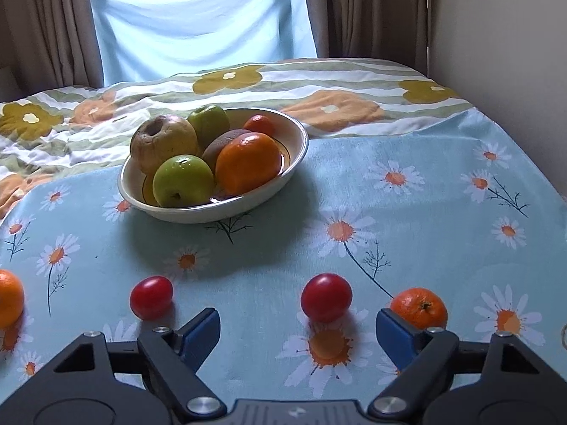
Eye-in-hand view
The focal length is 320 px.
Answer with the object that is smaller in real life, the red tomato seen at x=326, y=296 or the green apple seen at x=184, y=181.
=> The red tomato
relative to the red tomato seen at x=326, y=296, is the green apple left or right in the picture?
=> Left
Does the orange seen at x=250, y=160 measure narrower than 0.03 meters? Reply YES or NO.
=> NO
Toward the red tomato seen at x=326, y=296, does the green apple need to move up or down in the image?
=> Down
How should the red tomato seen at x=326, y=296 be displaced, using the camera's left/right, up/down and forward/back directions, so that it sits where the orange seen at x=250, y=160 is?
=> Left by 0.056 meters, up by 0.100 meters, forward by 0.060 meters
